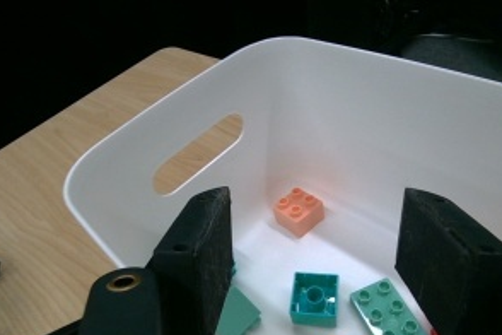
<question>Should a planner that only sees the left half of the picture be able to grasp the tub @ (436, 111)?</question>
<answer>no</answer>
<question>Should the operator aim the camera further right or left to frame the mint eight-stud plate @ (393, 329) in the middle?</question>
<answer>right</answer>
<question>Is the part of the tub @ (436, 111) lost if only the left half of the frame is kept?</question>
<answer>yes</answer>
